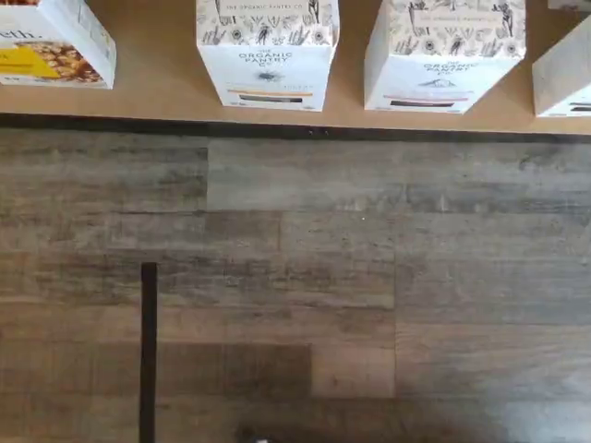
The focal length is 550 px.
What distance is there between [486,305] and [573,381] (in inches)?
5.76

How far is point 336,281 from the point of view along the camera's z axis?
0.724 m

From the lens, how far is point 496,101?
67.4 cm

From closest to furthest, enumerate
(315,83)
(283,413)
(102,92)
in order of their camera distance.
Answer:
(315,83)
(102,92)
(283,413)

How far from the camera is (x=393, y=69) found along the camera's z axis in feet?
1.719

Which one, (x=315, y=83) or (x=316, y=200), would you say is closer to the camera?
(x=315, y=83)

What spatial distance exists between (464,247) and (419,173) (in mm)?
114

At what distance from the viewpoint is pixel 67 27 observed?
20.63 inches

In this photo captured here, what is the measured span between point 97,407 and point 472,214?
54.1 centimetres

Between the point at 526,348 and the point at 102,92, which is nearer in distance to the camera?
the point at 102,92

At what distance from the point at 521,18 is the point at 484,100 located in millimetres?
187

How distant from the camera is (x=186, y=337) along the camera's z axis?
71.6 centimetres

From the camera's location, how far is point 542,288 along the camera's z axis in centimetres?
72.8

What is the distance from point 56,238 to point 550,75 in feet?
2.064

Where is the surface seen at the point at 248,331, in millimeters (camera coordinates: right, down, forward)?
(-70, 129, 718)

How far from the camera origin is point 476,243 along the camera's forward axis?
2.397 feet

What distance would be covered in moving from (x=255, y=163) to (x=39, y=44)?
289mm

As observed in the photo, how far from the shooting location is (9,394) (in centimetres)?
70.8

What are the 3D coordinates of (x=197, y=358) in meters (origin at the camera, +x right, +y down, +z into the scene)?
(-0.136, 0.162, 0.714)

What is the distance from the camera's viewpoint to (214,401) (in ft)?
2.330

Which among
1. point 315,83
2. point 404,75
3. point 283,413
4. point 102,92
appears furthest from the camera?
point 283,413

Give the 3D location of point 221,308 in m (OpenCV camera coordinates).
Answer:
(-0.106, 0.100, 0.720)
